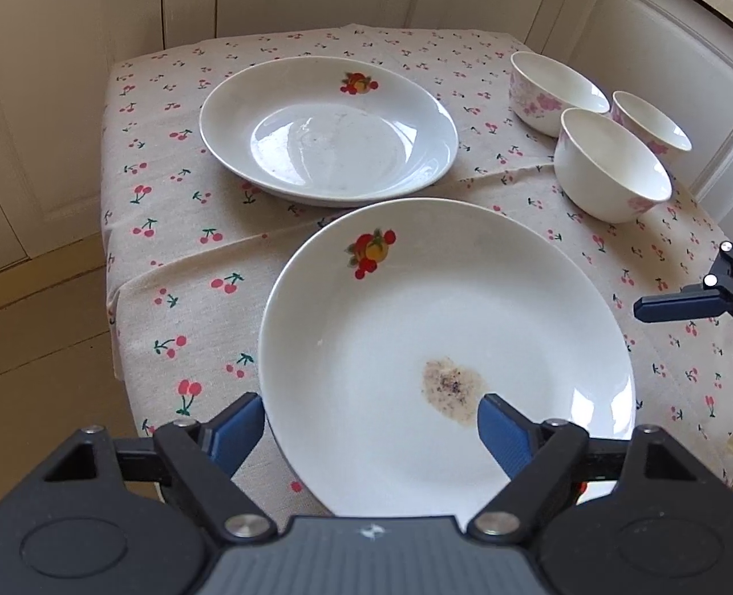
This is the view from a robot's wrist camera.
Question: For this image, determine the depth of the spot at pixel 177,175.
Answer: Around 262 millimetres.

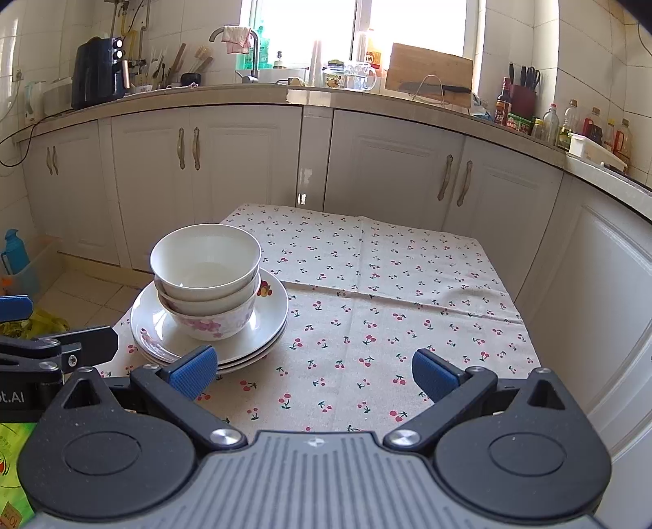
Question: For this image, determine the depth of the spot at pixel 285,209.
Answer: Around 675 millimetres.

